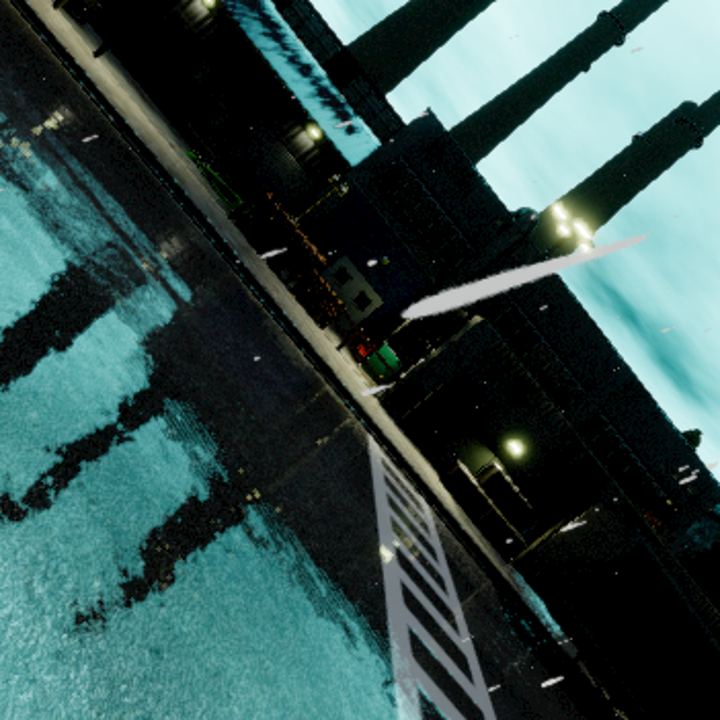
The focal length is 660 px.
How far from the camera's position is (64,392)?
248 inches

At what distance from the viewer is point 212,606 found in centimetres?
605

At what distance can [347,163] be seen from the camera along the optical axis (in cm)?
3193

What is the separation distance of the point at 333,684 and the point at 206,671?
6.84ft

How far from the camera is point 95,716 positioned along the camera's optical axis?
4.18 m

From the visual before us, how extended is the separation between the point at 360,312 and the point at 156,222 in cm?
1817

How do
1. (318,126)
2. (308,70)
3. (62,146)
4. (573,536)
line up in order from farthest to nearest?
(308,70)
(318,126)
(573,536)
(62,146)

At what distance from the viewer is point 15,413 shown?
5.45 m

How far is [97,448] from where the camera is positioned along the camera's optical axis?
616 cm

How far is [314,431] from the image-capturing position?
13.8 m

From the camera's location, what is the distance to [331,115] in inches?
1338

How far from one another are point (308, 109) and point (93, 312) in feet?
87.0

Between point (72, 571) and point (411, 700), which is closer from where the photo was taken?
point (72, 571)

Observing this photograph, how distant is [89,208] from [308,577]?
6.87 metres

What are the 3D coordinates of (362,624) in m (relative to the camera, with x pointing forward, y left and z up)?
(8.81, -0.06, -3.30)

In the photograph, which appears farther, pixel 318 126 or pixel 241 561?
pixel 318 126

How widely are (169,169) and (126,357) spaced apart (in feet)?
43.1

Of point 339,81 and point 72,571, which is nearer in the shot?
point 72,571

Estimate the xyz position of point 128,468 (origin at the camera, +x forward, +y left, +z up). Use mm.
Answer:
(6380, 2117, -953)

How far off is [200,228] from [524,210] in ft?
59.6

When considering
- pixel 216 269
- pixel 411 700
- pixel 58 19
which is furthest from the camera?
pixel 58 19

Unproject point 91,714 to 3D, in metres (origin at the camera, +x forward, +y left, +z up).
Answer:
(4.16, 1.53, -2.01)

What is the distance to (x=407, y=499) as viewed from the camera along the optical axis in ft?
57.8
